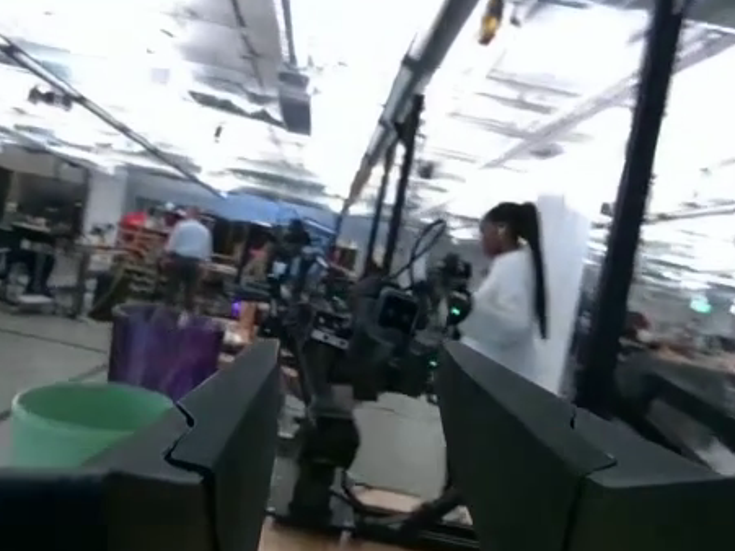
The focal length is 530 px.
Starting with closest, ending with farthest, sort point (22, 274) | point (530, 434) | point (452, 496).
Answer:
point (530, 434), point (452, 496), point (22, 274)

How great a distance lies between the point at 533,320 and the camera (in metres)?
2.07

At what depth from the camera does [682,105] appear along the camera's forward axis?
3.97 m

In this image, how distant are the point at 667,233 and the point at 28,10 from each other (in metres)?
5.88

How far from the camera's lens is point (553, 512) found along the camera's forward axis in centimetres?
6.7

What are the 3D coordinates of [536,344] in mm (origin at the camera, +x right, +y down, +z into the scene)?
(644, 266, 2091)

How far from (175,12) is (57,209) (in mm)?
2465

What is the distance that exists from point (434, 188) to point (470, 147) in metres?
0.50

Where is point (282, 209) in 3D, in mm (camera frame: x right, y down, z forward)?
(-898, -690, 5470)

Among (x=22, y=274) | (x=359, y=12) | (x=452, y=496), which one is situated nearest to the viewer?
(x=452, y=496)

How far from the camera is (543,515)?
0.07 metres

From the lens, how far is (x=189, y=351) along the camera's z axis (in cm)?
38.7

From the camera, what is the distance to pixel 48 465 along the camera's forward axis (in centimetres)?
22.8

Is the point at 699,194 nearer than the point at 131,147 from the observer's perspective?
Yes

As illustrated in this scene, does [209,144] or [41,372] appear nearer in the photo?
[41,372]

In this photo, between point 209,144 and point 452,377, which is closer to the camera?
point 452,377

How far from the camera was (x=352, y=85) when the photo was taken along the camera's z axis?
4515 millimetres

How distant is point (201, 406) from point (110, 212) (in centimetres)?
584.8

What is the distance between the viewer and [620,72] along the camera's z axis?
381.0cm

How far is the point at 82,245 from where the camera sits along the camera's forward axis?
5.19 metres

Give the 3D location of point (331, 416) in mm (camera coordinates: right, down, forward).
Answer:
(-51, 194, 724)

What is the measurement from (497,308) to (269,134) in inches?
157.30

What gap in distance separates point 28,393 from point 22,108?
588.7 centimetres
